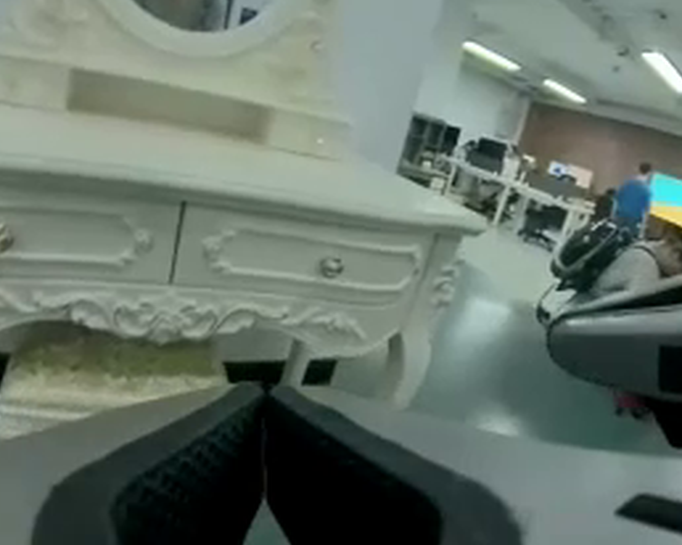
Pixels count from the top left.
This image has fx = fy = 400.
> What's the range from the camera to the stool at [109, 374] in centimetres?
52.8
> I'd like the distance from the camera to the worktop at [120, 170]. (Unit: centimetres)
35.6
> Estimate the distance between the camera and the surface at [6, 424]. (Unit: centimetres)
44.6
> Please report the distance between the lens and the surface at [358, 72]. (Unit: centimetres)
84.8
